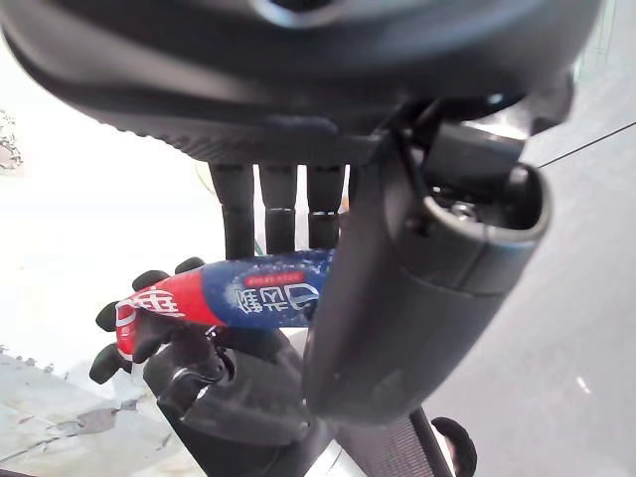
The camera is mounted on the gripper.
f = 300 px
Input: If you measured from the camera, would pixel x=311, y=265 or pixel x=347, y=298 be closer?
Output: pixel x=347, y=298
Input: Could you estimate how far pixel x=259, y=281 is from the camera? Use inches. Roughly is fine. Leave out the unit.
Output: 4
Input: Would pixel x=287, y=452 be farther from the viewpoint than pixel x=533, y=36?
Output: yes
